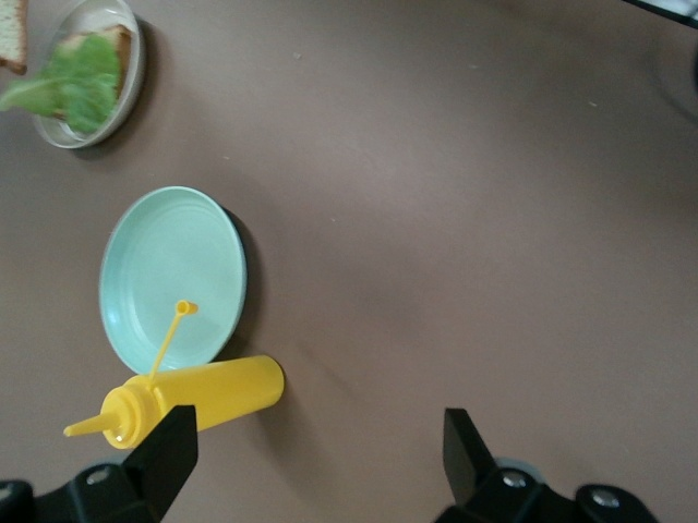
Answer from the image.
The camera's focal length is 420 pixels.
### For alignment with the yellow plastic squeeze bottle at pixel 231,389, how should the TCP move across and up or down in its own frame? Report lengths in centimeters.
left by 8.0 centimeters, down by 5.6 centimeters

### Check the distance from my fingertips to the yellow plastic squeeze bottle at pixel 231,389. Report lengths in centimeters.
18.3 centimeters

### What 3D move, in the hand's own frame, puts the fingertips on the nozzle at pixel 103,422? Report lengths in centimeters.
left by 13.9 centimeters, down by 4.7 centimeters, forward by 8.7 centimeters

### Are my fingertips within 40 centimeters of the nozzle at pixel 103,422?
yes

